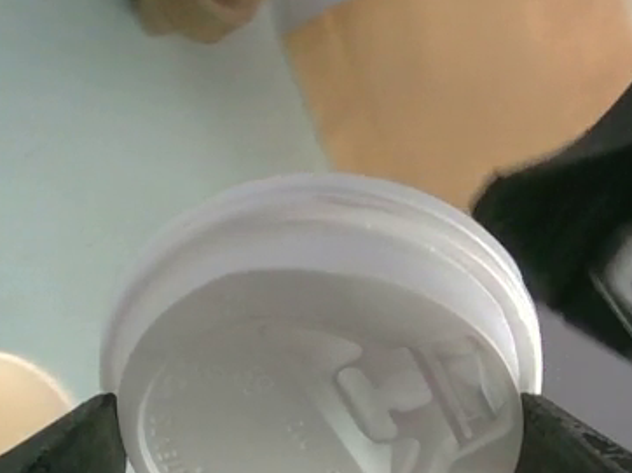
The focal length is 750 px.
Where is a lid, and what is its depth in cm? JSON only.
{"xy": [281, 337], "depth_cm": 12.9}
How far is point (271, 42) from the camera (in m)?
0.649
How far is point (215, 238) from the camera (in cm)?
12.8
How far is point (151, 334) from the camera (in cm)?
13.0
